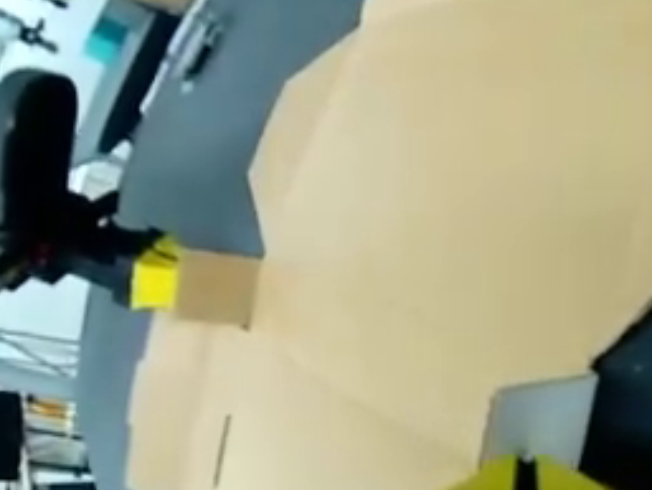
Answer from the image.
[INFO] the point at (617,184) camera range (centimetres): 13.2
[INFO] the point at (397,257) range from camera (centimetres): 20.0
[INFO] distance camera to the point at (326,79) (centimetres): 28.8
